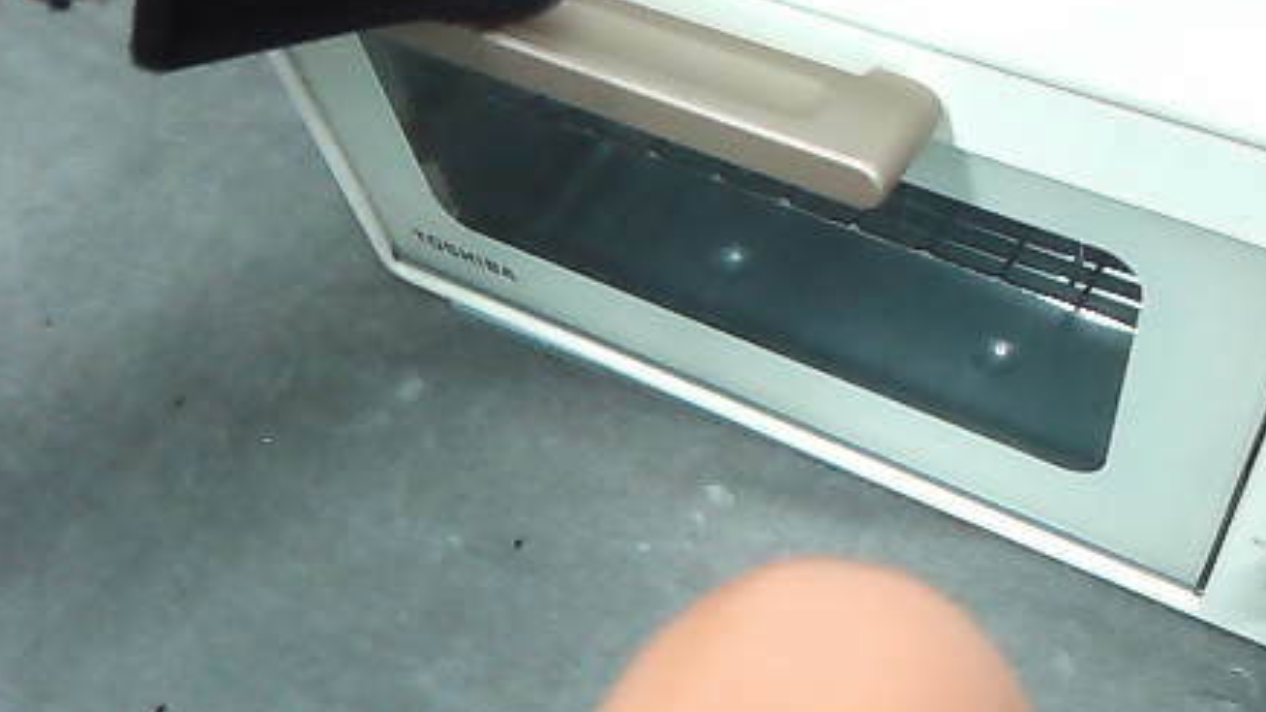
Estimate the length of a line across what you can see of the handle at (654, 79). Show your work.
Physical size ≈ 2.4 cm
Endpoints: (638, 129), (676, 19)
Size in the image = √((676 - 638)² + (129 - 19)²) = 116 px
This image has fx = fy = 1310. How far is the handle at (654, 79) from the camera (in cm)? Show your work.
Depth = focal length × physical size / size in the image = 1310 × 2.4 / 116 = 27.1 cm
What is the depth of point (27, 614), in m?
0.438
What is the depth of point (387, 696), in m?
0.413
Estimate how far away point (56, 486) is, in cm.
46.3
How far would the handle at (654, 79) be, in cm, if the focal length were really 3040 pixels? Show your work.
Depth = focal length × physical size / size in the image = 3040 × 2.4 / 116 = 62.9 cm
